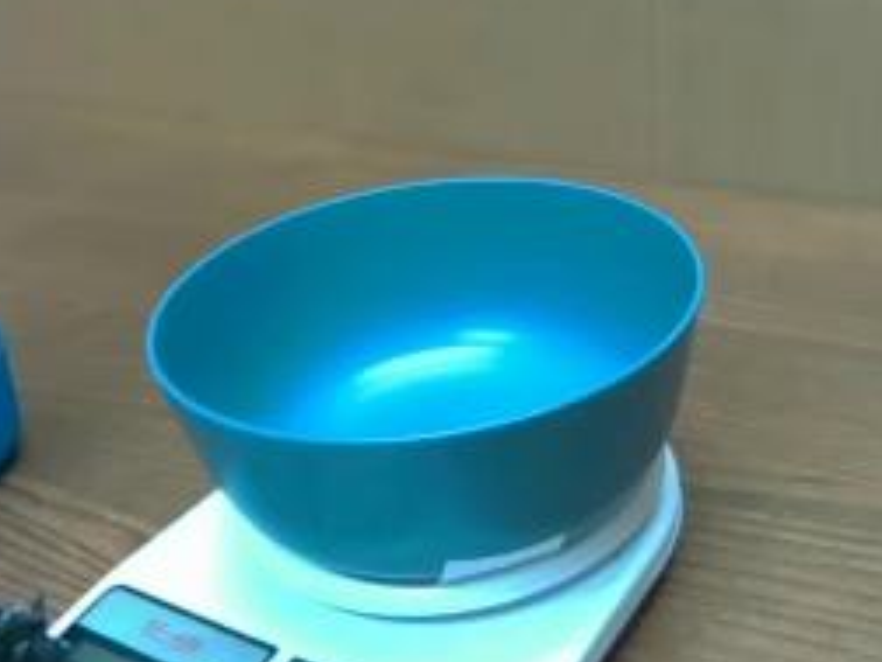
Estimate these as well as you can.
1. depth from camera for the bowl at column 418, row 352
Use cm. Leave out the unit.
42.4
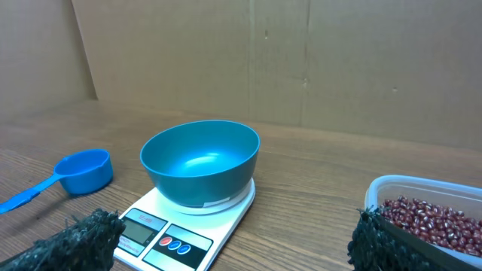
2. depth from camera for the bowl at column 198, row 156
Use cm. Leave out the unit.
42.1
